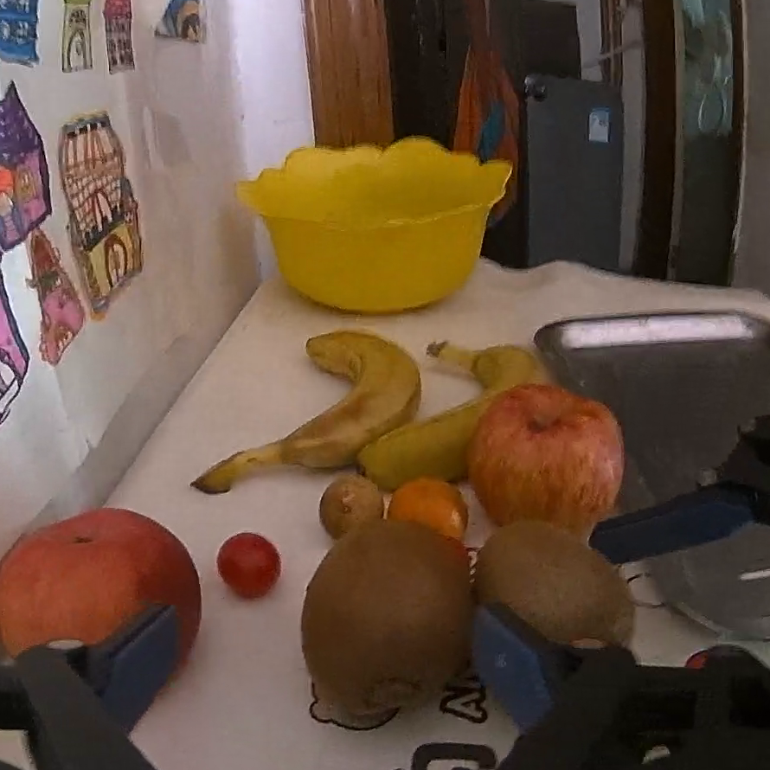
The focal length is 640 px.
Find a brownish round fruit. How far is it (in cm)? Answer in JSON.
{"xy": [389, 605], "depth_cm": 17.6}
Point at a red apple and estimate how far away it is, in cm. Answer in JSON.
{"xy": [543, 448], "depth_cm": 23.3}
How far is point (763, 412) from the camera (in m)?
0.328
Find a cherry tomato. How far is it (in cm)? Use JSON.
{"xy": [250, 561], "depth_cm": 24.0}
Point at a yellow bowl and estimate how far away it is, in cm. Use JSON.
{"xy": [370, 230], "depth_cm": 41.9}
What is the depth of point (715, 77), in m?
1.713
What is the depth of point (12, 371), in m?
0.229
